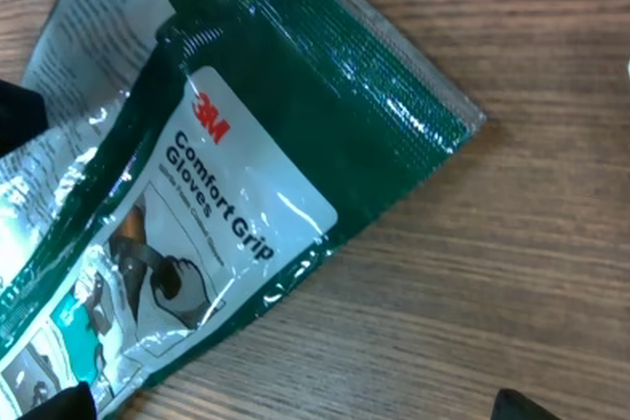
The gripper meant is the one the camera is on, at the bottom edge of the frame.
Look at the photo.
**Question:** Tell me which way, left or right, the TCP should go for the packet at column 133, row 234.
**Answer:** Easy: left.

